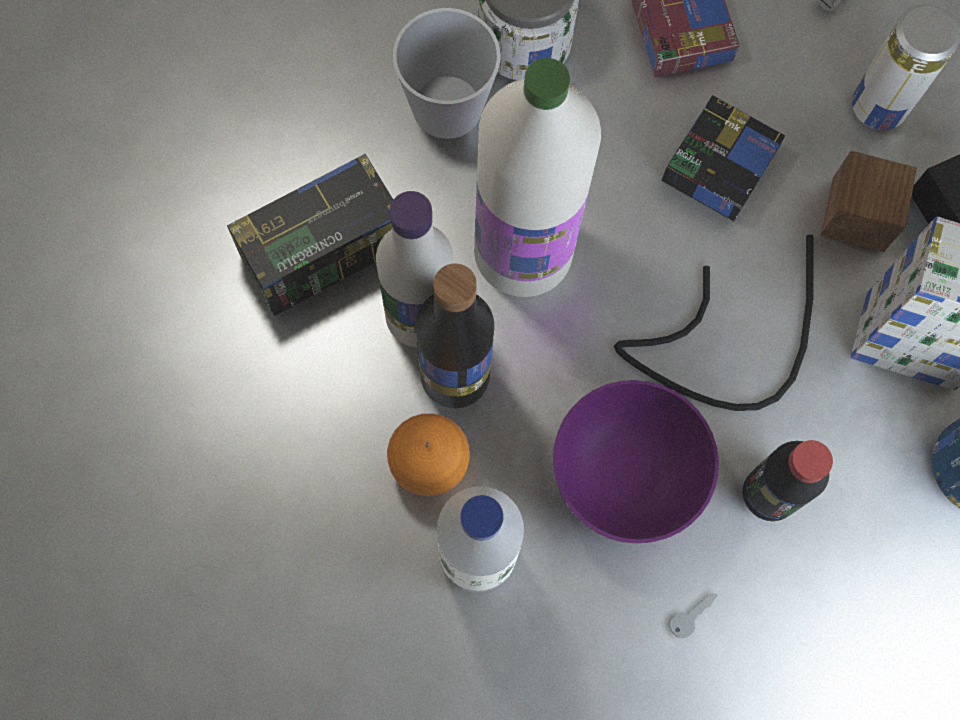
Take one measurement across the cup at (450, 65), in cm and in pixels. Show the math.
True size ≈ 10.7 cm
Edges: (429, 11), (474, 125)
Size in pixels = sqrt((474 - 429)^2 + (125 - 11)^2) = 123 px
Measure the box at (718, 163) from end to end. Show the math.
True size ≈ 9.0 cm
Edges: (698, 200), (747, 114)
Size in pixels = sqrt((747 - 698)^2 + (200 - 114)^2) = 99 px
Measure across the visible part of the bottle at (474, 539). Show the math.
True size ≈ 6.1 cm
Edges: (438, 539), (522, 539)
Size in pixels = 522 - 438 = 84 px
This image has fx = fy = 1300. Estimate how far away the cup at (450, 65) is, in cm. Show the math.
Depth = focal length * true size / size in pixels = 1300 * 10.7 / 123 = 113.1 cm
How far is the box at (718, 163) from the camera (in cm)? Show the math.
Depth = focal length * true size / size in pixels = 1300 * 9.0 / 99 = 118.2 cm
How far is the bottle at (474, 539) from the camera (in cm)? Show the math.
Depth = focal length * true size / size in pixels = 1300 * 6.1 / 84 = 94.4 cm
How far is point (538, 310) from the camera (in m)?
1.139
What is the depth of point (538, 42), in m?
1.132
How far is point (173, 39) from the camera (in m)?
1.208
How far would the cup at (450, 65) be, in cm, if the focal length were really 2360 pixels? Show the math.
Depth = focal length * true size / size in pixels = 2360 * 10.7 / 123 = 205.3 cm
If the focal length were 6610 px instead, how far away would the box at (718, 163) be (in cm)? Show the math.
Depth = focal length * true size / size in pixels = 6610 * 9.0 / 99 = 600.9 cm
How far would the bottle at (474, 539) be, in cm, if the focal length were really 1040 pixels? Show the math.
Depth = focal length * true size / size in pixels = 1040 * 6.1 / 84 = 75.5 cm
